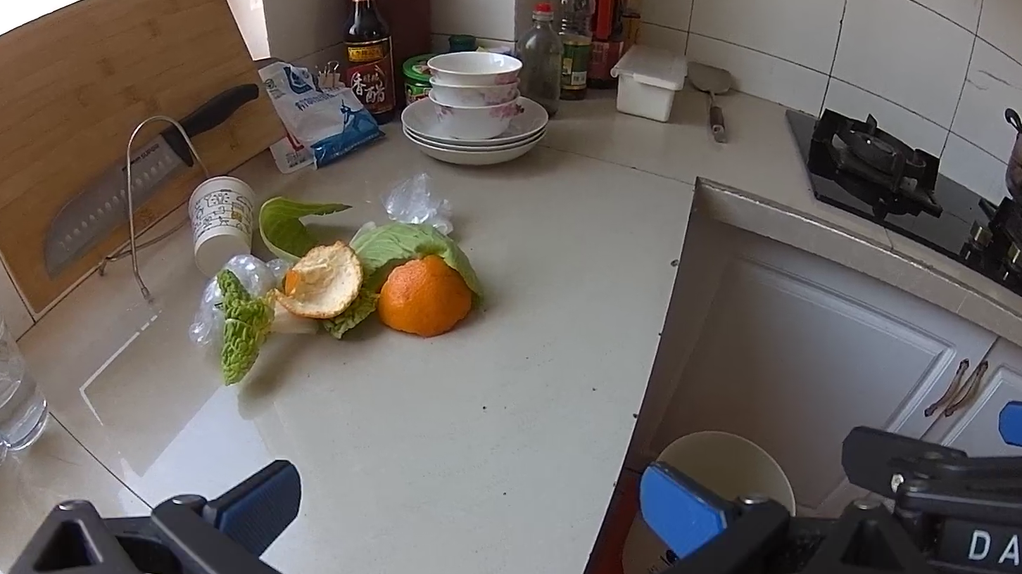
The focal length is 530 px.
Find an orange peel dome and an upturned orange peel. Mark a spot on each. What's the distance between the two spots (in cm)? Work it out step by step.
Orange peel dome: at (426, 296), depth ≈ 38.6 cm
Upturned orange peel: at (324, 284), depth ≈ 39.3 cm
Gap in the image plane ≈ 8.0 cm
Depth gap = 39.3 - 38.6 = 0.7 cm
Straight-line distance = sqrt(gap in the image plane^2 + depth gap^2) = sqrt(8.0^2 + 0.7^2) = 8.0 cm
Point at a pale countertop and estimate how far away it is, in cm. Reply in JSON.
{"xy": [478, 375], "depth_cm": 37.2}
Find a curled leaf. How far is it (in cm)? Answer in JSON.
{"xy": [291, 221], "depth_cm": 48.4}
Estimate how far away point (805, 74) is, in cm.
84.6
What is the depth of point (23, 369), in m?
0.300
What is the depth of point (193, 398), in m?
0.351
